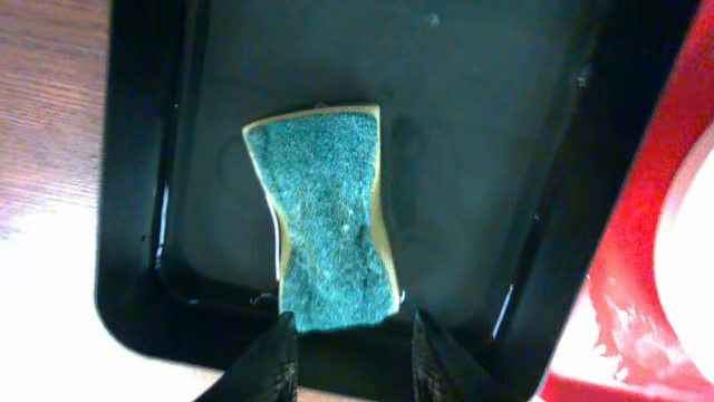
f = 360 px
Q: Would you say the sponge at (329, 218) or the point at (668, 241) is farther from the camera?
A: point at (668, 241)
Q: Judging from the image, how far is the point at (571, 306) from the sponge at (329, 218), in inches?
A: 4.0
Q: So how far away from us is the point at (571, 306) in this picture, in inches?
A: 5.6
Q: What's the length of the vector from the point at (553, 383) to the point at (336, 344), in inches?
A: 4.8
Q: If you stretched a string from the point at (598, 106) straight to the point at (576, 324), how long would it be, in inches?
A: 4.4
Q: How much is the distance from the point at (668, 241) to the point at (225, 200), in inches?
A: 8.4
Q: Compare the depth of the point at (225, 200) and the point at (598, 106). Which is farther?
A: point at (225, 200)
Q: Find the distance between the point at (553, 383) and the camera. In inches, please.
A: 7.7
